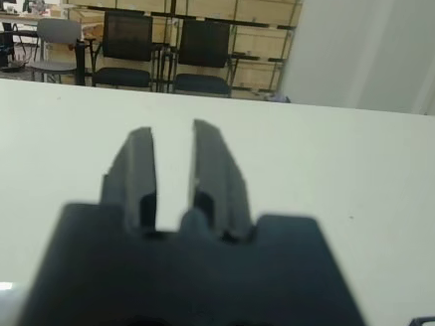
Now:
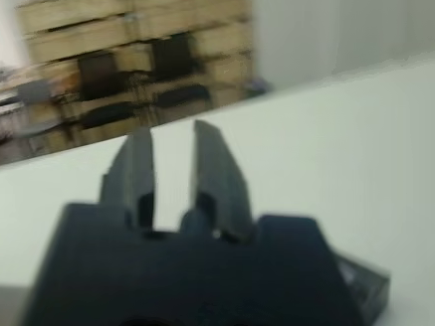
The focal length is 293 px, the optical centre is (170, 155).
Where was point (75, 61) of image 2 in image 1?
[103, 13]
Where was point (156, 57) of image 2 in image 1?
[184, 35]
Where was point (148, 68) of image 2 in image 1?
[174, 43]
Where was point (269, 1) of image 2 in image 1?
[314, 16]
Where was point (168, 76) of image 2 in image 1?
[191, 58]
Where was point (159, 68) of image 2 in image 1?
[184, 47]
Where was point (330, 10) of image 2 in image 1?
[371, 44]
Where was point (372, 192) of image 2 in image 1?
[349, 215]
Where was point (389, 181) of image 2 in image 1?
[370, 211]
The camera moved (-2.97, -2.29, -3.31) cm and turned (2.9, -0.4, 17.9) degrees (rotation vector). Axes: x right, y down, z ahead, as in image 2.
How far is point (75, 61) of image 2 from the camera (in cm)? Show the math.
Same point in image 1: (103, 13)
Lens distortion: small
With the camera's turn undone = (103, 13) rotated by (-2.9, 0.4, -17.9) degrees = (69, 57)
Parallax in x = 69 − 75 = -6 px, too small to triangulate
Depth by eye ≈ 257.2 cm
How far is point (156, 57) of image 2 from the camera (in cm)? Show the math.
Same point in image 1: (184, 35)
Lens distortion: small
With the camera's turn undone = (184, 35) rotated by (-2.9, 0.4, -17.9) degrees = (151, 53)
Parallax in x = 151 − 156 = -5 px, too small to triangulate
Depth by eye ≈ 260.2 cm
